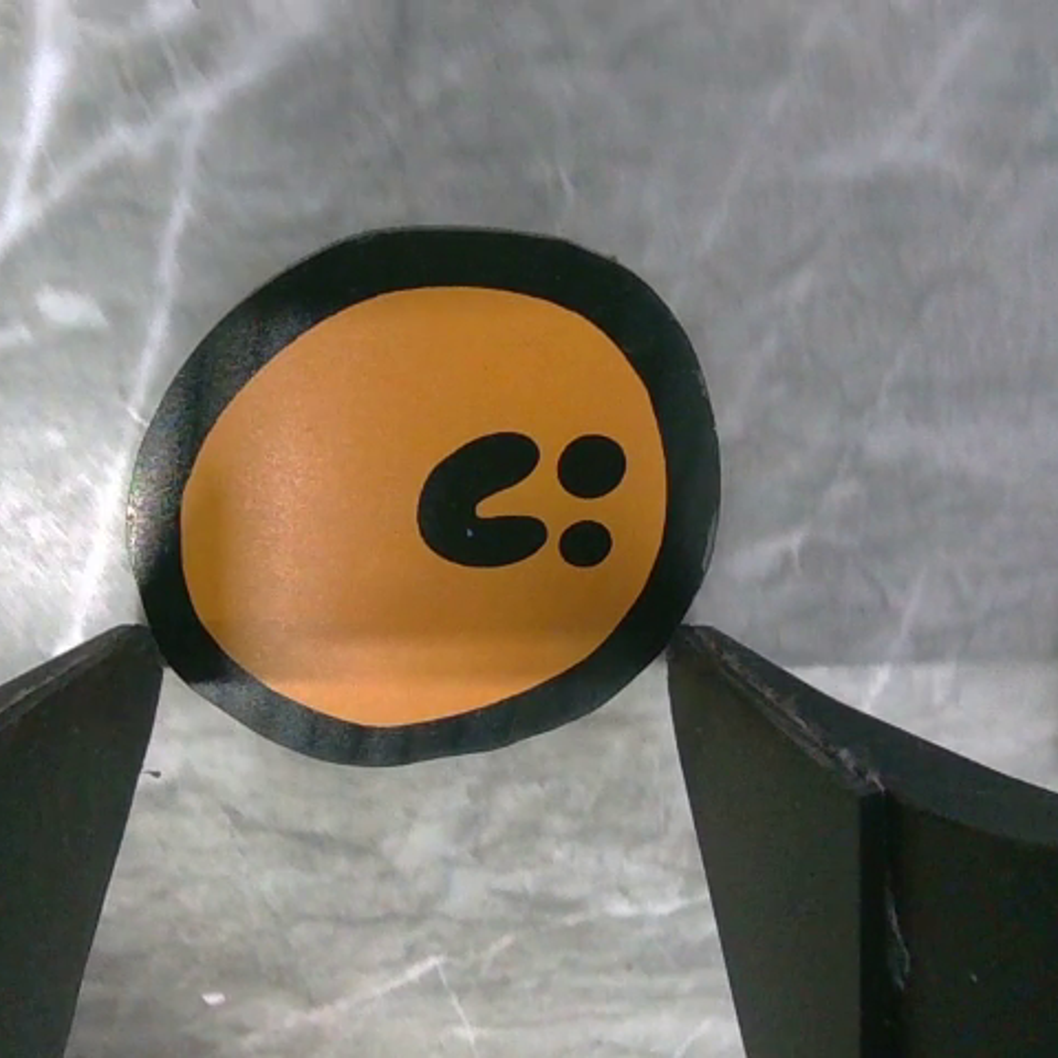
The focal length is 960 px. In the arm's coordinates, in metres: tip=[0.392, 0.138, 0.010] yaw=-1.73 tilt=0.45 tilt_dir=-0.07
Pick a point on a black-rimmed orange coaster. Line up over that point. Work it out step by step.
Black-rimmed orange coaster: at (426, 479)
Going straight down, the gripper lands at: (411, 641)
Offset right in the image ≈ 0.003 m
Offset up in the image ≈ 0.027 m
Image right, in the arm's axes = (cos(yaw), sin(yaw)) = (cos(-1.73), sin(-1.73)) = (-0.159, -0.987)
Image up, in the arm's axes = (-sin(yaw), cos(yaw)) = (0.987, -0.159)
Move = offset right · image right + offset up · image up = 0.003 · (-0.159, -0.987) + 0.027 · (0.987, -0.159) = (0.026, -0.007) m
Goal = tip + move = (0.392, 0.138) + (0.026, -0.007) = (0.418, 0.131) m
Distance to move = √(0.026² + (-0.007)²) = 0.027 m
Lined up before moving (within 0.02 m)? 0.027 ≥ 0.02, so no
